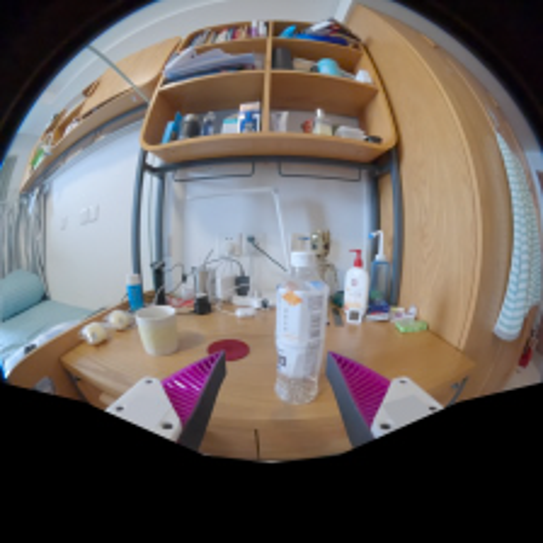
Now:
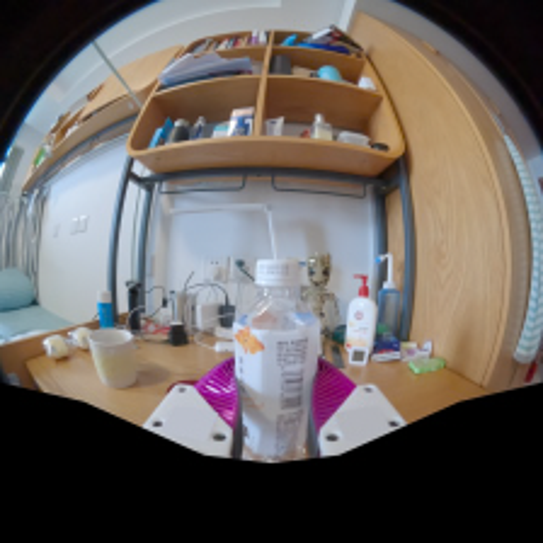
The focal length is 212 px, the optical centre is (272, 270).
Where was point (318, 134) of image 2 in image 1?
[319, 129]
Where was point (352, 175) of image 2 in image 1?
[349, 162]
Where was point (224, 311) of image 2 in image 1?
[240, 282]
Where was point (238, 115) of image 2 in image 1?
[246, 109]
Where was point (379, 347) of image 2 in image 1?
[371, 310]
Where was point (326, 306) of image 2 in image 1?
[327, 275]
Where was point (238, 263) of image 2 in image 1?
[250, 238]
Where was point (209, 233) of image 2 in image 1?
[222, 214]
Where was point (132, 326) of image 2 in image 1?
[159, 302]
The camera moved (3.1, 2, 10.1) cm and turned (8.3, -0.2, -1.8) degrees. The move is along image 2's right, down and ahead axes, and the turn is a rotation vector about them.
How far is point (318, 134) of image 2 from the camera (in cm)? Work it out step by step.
Match in image 1: (319, 129)
Lens distortion: too large to triangulate
Depth by eye ≈ 43.1 cm
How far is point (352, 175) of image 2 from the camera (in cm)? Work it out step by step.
Match in image 1: (349, 162)
Lens distortion: too large to triangulate
Depth by eye ≈ 56.3 cm
